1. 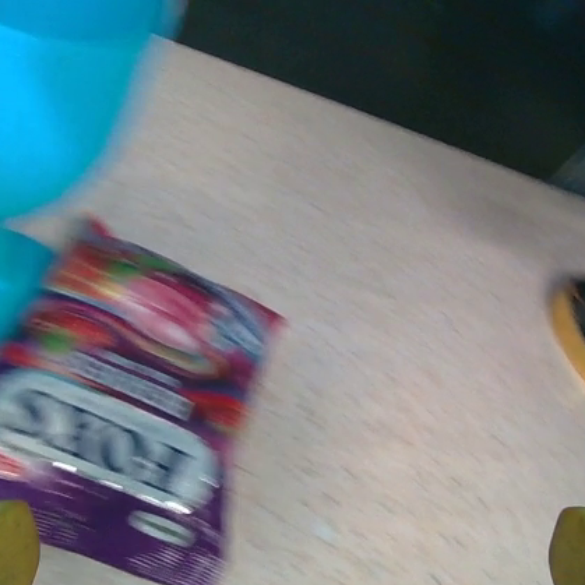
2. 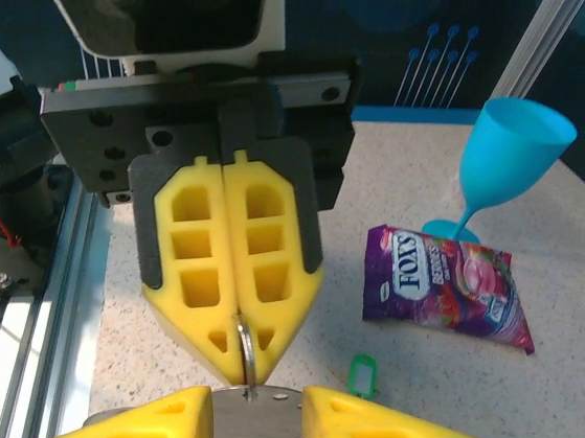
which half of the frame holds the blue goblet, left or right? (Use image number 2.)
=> right
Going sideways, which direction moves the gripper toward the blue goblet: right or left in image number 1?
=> left
